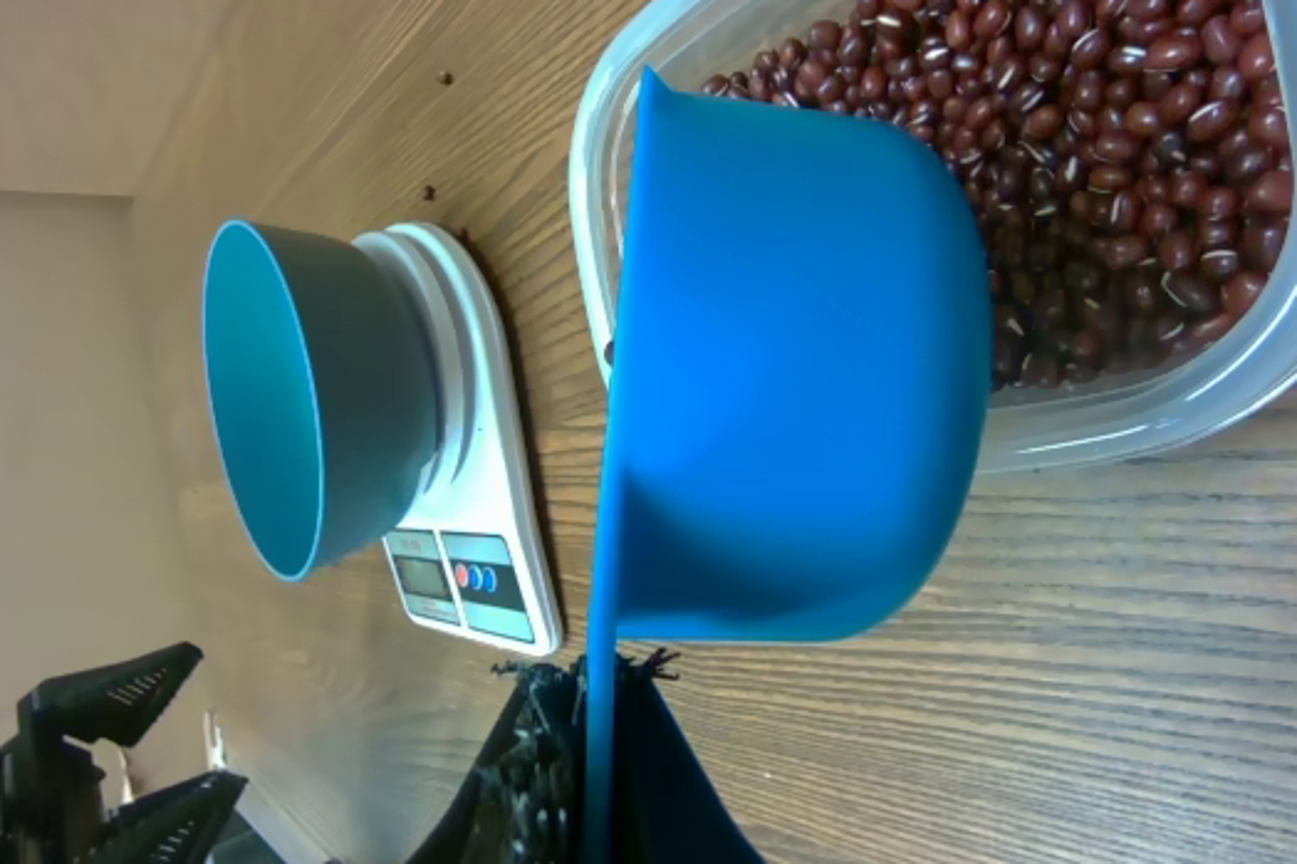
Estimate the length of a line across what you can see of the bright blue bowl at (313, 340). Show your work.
Actual size: about 13.7 cm
Edge pixels: (281, 229), (360, 546)
Size in the image = sqrt((360 - 281)^2 + (546 - 229)^2) = 327 px
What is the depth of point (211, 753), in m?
1.066
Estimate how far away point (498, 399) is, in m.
0.367
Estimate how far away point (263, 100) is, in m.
0.599
